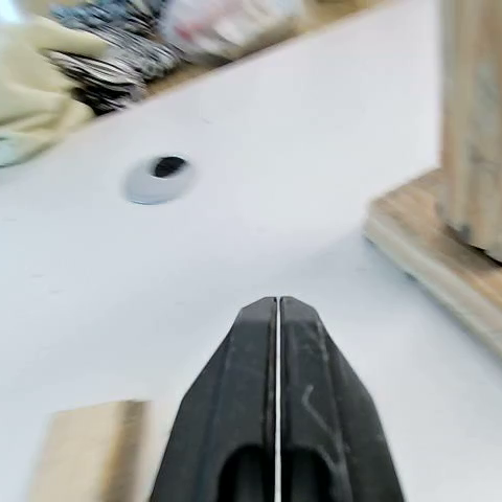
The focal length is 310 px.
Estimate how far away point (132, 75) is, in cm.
35.0
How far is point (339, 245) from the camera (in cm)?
18.9
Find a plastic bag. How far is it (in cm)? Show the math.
Position in the image: (211, 30)
Opposite edges: (162, 30), (293, 30)
Size in the image = 293 - 162 = 131 px
True size ≈ 16.6 cm
Depth = focal length × true size / size in the image = 310 × 16.6 / 131 = 39.3 cm
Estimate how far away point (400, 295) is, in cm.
16.4
